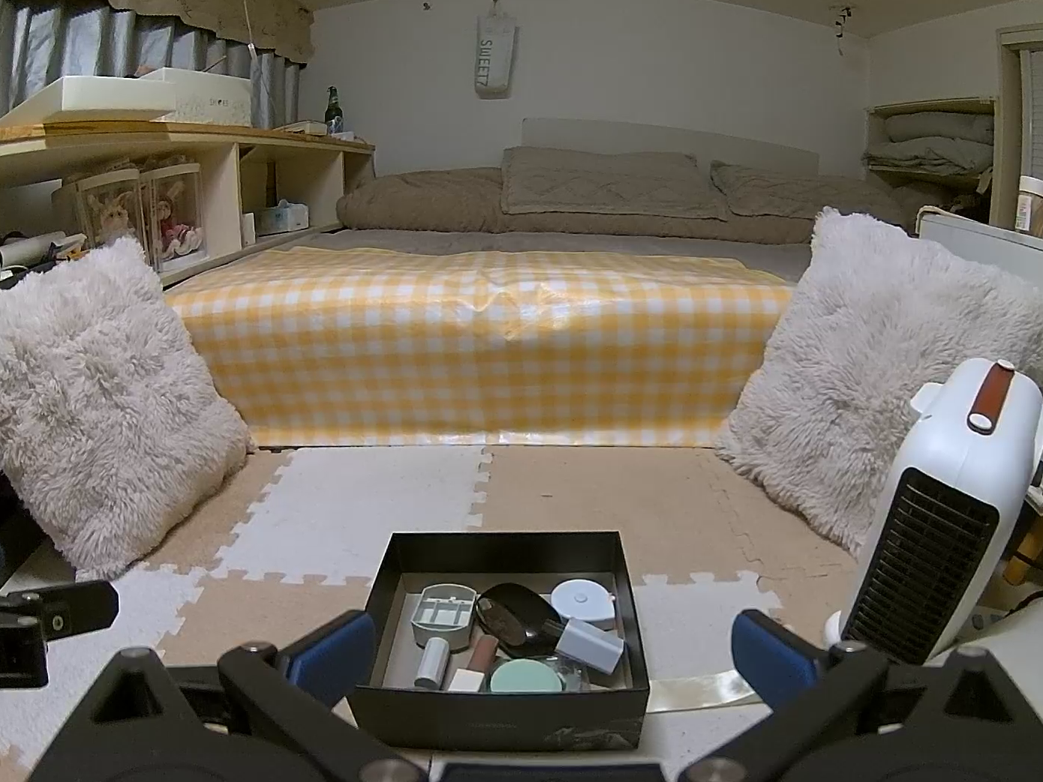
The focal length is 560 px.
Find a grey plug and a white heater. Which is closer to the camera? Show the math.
Grey plug: pixel (593, 646), depth ≈ 40.2 cm
White heater: pixel (936, 526), depth ≈ 29.3 cm
Compare the depths: 29.3 < 40.2
Closer to the camera: white heater
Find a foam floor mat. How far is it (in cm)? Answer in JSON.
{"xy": [366, 496], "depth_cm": 65.7}
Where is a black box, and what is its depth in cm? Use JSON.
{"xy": [505, 717], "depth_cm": 33.5}
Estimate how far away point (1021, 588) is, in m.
0.479
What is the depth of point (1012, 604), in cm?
45.6
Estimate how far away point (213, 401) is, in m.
0.657
